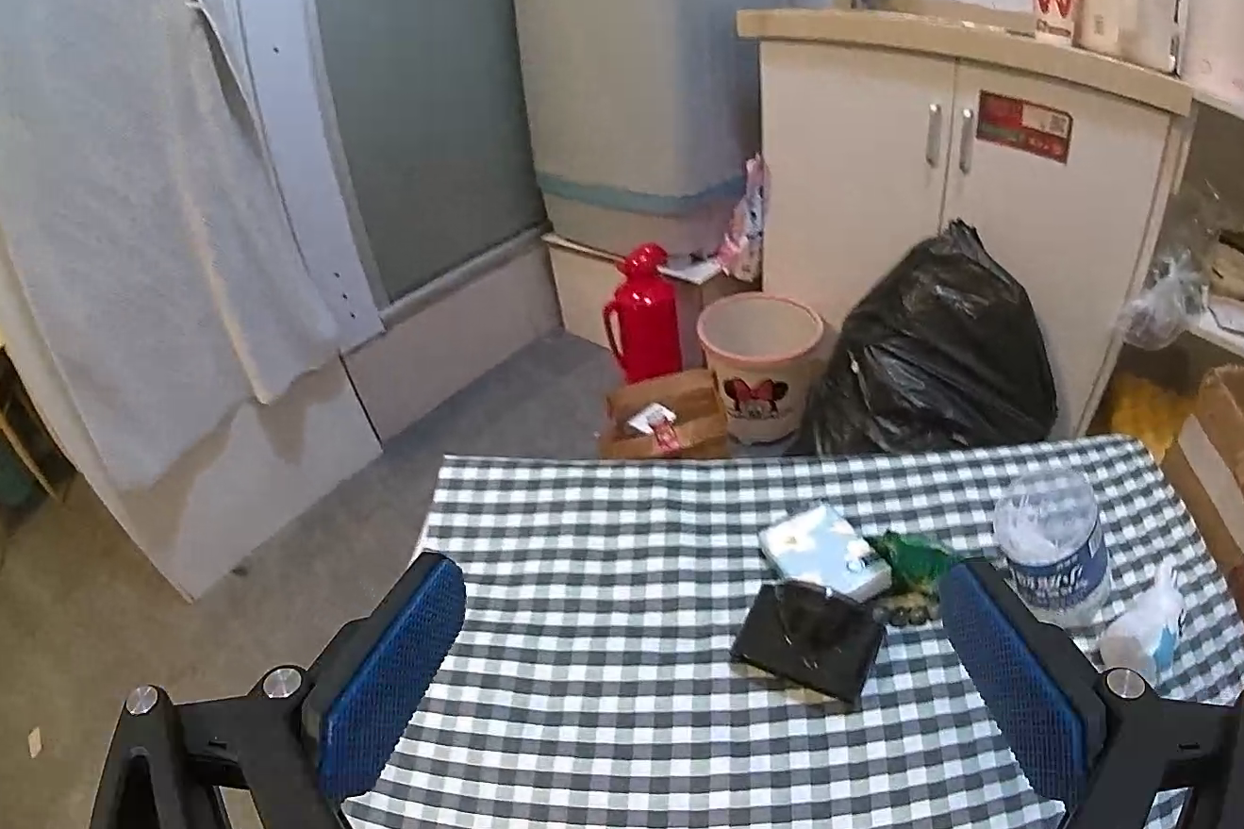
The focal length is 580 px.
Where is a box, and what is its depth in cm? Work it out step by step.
Position in the image: (701, 426)
Edge pixels: (607, 416), (724, 414)
Size in the image = sqrt((724 - 607)^2 + (416 - 414)^2) = 117 px
Real size: about 18.1 cm
Distance = focal length * real size / size in the image = 580 * 18.1 / 117 = 89.7 cm
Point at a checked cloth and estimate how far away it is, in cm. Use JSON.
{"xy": [595, 793], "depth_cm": 23.9}
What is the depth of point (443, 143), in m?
1.080
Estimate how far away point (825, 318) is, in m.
1.124
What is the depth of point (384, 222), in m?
1.047
